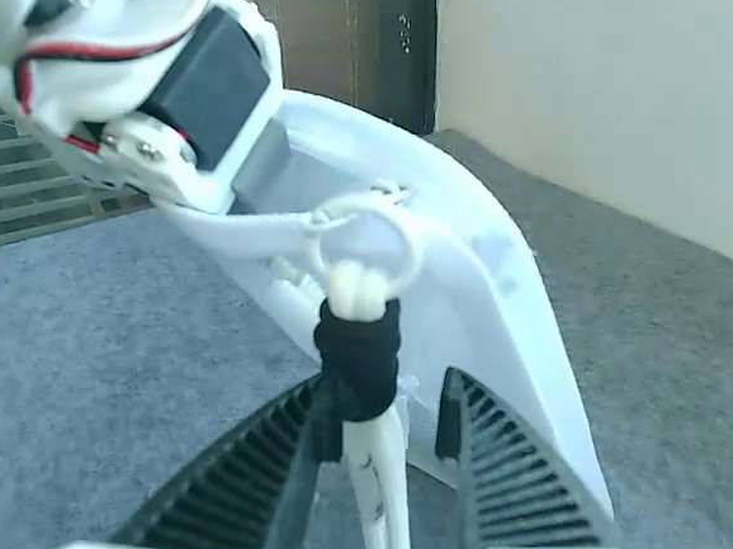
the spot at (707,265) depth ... 44.6 cm
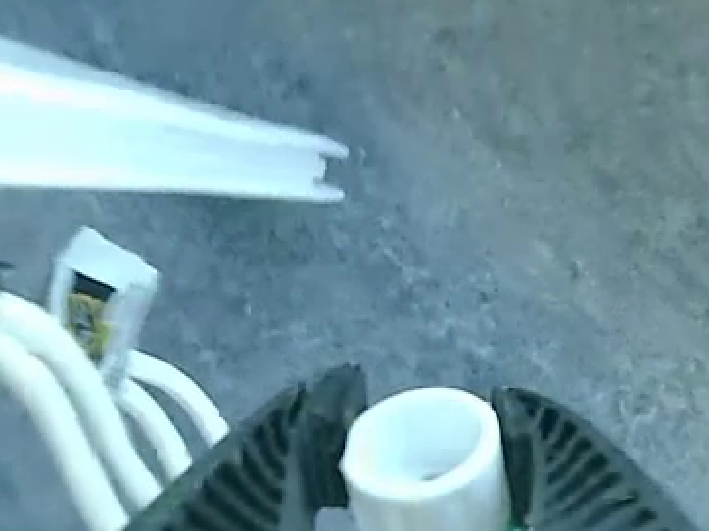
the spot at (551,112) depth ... 32.9 cm
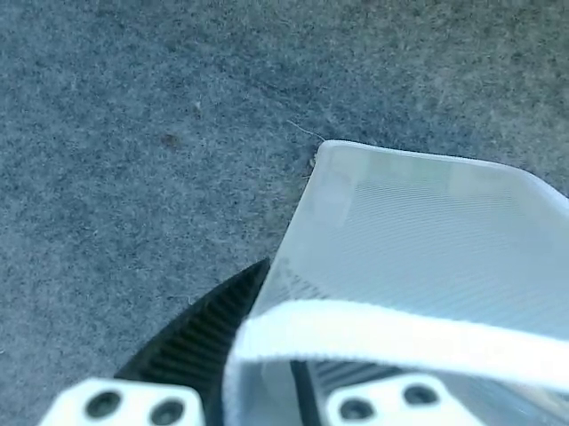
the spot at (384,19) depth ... 23.7 cm
